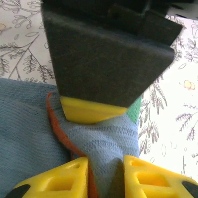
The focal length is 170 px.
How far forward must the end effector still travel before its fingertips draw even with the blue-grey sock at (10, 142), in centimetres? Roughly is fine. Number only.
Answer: 2
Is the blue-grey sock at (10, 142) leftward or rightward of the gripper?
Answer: left
